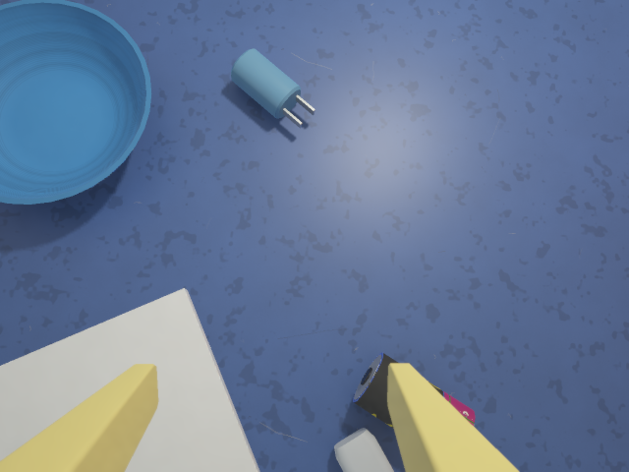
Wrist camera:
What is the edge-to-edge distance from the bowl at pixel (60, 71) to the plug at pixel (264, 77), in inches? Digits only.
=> 2
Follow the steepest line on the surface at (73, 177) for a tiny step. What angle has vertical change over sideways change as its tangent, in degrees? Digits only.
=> 37
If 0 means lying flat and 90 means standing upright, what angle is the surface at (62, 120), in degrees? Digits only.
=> 0
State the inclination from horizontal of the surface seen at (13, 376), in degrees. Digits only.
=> 0
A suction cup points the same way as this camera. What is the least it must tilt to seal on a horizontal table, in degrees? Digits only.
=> 14
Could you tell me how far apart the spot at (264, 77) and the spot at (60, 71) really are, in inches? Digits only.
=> 5
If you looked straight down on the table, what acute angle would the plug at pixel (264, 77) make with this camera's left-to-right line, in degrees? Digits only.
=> 41
